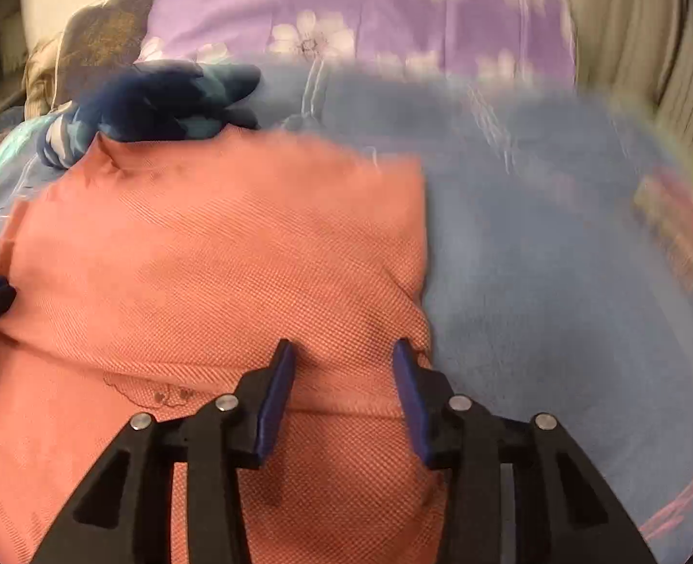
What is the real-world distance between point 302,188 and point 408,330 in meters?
0.101

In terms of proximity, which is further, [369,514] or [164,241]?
[164,241]

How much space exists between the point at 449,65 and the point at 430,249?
2.634 ft

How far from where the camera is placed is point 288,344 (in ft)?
0.348

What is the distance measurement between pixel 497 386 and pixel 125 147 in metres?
0.299

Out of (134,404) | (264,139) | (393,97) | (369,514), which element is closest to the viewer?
(369,514)

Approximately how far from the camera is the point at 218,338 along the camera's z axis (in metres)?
0.114

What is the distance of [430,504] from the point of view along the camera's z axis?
2.94 inches

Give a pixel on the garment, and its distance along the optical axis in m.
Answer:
[208,266], 0.136 m

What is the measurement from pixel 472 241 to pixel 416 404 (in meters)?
0.100

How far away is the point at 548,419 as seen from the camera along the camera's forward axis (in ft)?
0.213

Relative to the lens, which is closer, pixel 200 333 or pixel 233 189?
pixel 200 333

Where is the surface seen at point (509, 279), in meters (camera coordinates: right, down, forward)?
(0.081, -0.001, 0.132)

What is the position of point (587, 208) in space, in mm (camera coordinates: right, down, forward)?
(195, -57, 176)

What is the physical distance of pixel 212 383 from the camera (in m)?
0.103

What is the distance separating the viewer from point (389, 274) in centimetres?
12.2

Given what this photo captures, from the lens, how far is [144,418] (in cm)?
6.3

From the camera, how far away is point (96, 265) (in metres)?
0.138
